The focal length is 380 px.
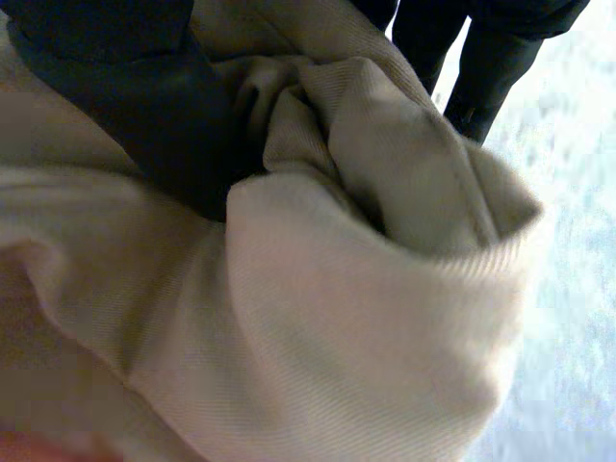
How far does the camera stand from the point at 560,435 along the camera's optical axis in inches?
18.30

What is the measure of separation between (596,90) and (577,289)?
0.913 ft

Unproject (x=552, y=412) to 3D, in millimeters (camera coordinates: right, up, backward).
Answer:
(309, -230, -467)

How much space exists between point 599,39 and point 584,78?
0.064m

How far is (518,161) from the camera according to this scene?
0.502m

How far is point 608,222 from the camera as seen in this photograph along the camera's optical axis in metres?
0.502

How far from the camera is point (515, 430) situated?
46.1 cm

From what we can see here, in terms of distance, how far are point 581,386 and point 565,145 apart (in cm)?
31.4

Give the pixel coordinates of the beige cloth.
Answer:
[366,319]

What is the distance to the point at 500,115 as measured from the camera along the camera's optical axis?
509 mm

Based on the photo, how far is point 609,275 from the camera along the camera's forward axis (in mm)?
494

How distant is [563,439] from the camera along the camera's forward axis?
46.4cm

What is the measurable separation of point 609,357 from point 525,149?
0.946 feet

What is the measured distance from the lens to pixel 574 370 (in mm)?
475

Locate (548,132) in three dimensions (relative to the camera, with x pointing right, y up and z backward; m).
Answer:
(0.331, 0.130, -0.511)
